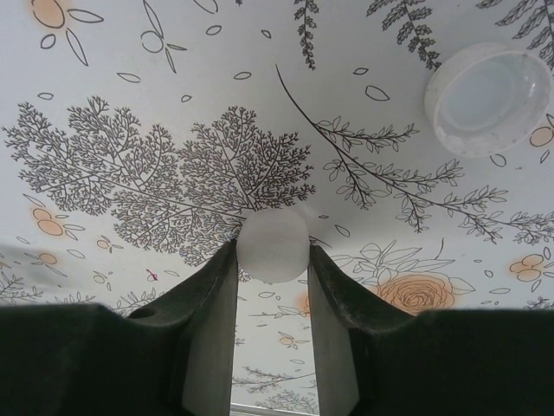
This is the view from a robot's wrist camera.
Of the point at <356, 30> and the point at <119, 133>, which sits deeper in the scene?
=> The point at <119, 133>
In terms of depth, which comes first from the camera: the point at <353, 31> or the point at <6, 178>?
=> The point at <353, 31>
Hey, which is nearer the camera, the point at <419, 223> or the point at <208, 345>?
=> The point at <208, 345>
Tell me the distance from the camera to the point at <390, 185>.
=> About 13.1 centimetres
